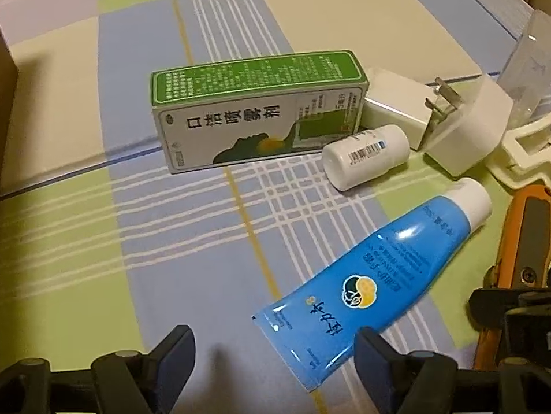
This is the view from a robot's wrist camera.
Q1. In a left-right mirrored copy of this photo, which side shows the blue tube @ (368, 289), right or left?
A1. left

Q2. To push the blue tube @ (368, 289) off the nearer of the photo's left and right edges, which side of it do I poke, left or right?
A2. left

